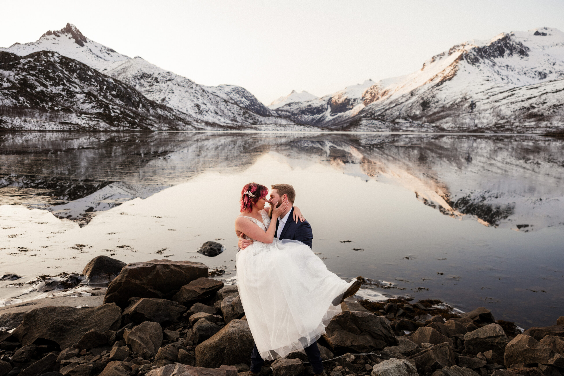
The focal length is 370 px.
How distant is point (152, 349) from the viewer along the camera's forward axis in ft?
19.9

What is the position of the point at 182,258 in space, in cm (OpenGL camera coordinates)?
(-308, -218, -1132)

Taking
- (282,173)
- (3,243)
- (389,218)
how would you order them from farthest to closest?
(282,173)
(389,218)
(3,243)

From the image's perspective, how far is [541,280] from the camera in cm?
979

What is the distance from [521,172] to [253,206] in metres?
32.9

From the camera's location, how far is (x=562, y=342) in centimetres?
601

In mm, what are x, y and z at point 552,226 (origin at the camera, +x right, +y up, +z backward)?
(10802, -1539, -14633)

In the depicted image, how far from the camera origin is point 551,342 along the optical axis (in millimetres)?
6203

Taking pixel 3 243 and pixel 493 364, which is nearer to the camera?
pixel 493 364

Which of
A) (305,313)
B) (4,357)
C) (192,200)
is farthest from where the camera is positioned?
(192,200)

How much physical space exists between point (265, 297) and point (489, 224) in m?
13.4

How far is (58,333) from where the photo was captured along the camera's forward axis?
256 inches

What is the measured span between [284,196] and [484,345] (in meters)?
4.57

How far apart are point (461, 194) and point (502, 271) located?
1195 centimetres

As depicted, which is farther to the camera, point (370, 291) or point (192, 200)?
point (192, 200)

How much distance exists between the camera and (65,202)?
17719 millimetres

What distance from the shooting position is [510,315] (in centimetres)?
824

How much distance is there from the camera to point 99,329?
22.4 feet

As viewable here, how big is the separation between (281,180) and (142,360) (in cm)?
2107

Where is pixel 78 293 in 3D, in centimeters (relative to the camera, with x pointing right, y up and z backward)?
(-501, -260, -901)

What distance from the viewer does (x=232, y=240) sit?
1309cm

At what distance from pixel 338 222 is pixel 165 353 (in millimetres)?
10538
